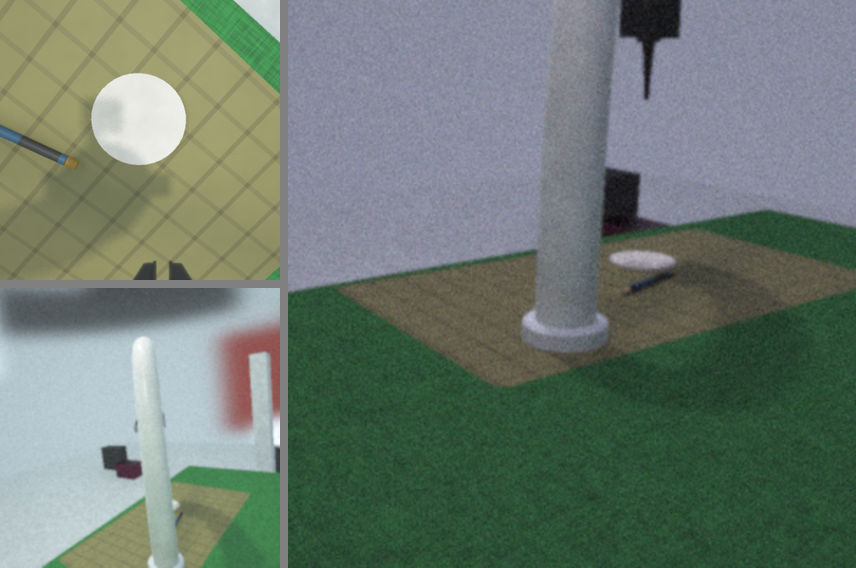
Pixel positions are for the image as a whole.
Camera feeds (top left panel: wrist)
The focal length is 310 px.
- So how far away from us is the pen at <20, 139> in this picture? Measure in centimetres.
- 31.5 cm
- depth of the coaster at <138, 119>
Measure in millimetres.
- 307 mm
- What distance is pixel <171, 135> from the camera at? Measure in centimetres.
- 31.1 cm
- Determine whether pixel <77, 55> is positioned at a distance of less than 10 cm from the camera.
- no
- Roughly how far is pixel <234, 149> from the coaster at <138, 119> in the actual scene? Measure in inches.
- 4.1 in
